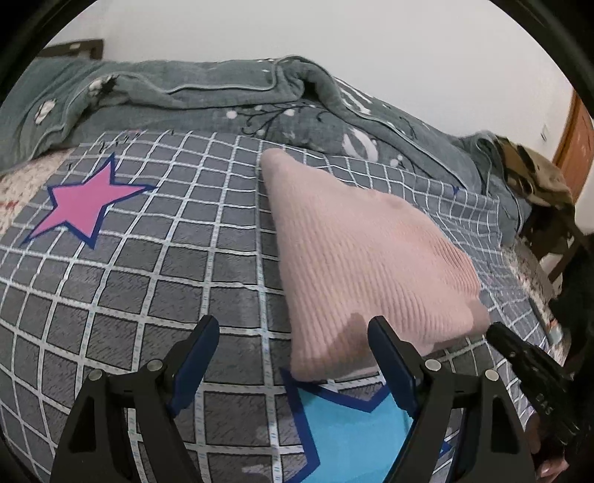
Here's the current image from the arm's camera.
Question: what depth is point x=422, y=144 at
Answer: 45.6 cm

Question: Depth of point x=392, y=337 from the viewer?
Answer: 9.1 cm

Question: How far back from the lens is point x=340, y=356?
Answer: 11.3 cm

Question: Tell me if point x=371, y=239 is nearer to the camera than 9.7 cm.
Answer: no

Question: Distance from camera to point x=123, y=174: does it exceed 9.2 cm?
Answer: yes

